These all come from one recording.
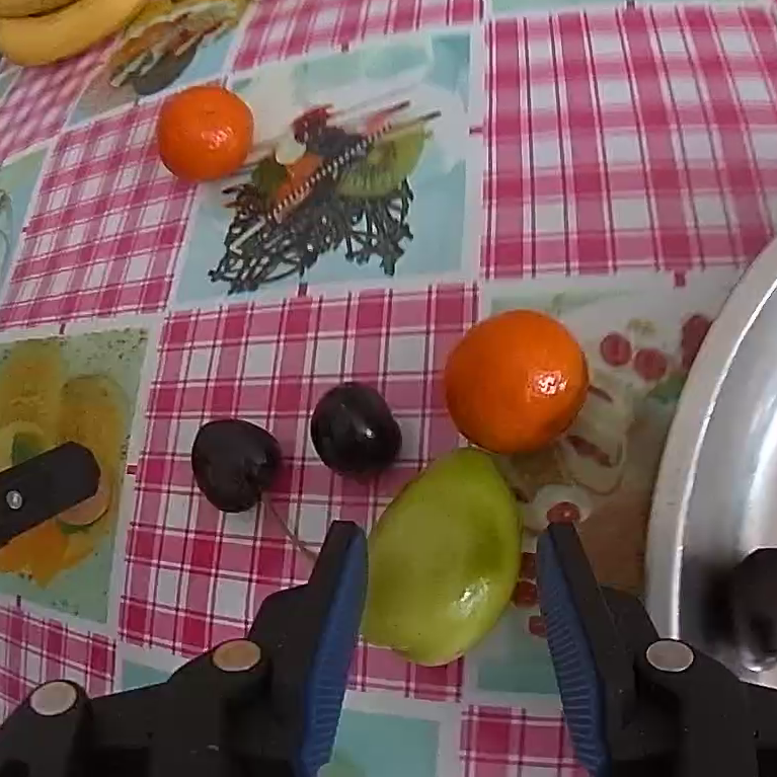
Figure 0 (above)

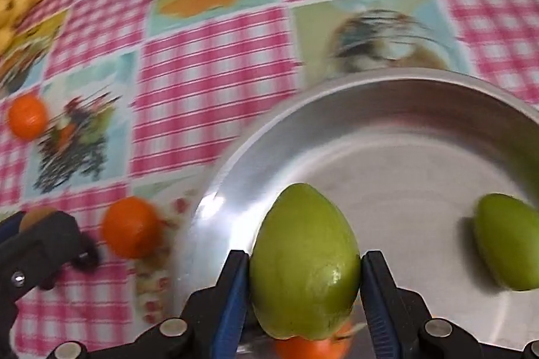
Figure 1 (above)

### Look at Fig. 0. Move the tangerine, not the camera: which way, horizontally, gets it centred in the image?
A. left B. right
A

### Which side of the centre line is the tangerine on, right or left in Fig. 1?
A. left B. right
A

